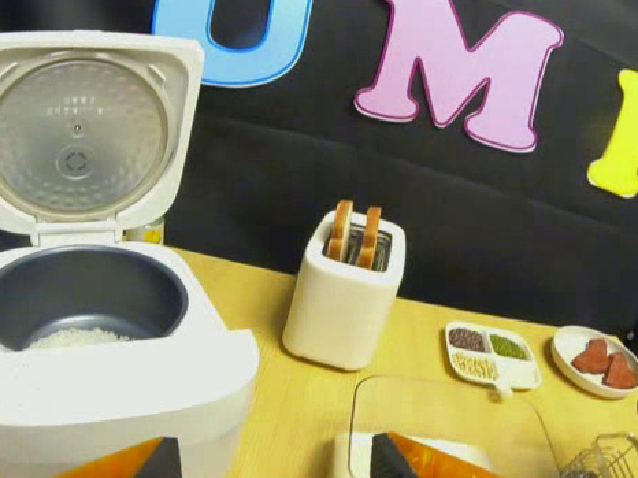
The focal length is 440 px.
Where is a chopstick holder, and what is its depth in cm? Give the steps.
Location: (342, 306)
Edge pixels: (298, 269), (393, 301)
Span in the image = √((393 − 298)² + (301 − 269)²) = 100 px
Real span ≈ 12.0 cm
Depth = focal length × real span / span in the image = 440 × 12.0 / 100 = 52.8 cm
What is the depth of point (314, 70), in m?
0.69
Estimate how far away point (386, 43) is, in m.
0.65
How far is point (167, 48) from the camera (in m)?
0.37
